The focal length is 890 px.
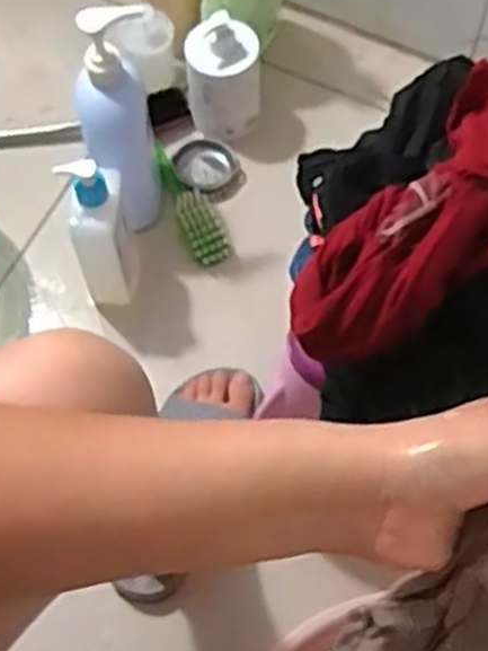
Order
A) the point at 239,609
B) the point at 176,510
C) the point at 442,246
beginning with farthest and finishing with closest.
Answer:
the point at 239,609 → the point at 442,246 → the point at 176,510

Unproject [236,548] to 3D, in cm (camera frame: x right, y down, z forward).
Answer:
(-0.3, 9.7, 37.5)

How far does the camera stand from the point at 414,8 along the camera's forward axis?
1185 mm

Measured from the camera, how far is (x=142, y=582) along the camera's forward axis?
0.867m

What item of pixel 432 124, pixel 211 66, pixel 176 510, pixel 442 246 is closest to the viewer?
pixel 176 510

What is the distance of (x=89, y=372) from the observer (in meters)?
0.445

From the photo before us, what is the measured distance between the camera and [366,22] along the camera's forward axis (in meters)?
1.221

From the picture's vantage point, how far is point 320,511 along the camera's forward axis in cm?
35.6

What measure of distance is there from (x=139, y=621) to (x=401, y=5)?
826mm

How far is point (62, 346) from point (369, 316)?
0.186 m

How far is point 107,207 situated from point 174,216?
15.3 centimetres

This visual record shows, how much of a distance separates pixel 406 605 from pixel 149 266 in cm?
72.5

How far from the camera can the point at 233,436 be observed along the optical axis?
36.9 cm

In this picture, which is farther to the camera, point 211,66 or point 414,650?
point 211,66

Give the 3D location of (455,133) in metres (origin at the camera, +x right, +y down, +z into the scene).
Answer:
(0.138, -0.122, 0.600)

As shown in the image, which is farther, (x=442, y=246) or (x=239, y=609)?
(x=239, y=609)

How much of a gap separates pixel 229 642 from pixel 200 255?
45.5 centimetres

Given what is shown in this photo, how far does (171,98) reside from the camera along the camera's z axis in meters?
1.166

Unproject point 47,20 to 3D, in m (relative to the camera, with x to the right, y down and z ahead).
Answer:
(-0.258, -0.394, 1.243)

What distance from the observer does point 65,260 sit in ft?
3.558

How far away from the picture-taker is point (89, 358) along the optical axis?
0.452m

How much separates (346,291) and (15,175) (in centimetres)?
74.3

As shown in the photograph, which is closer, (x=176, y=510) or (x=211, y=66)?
(x=176, y=510)
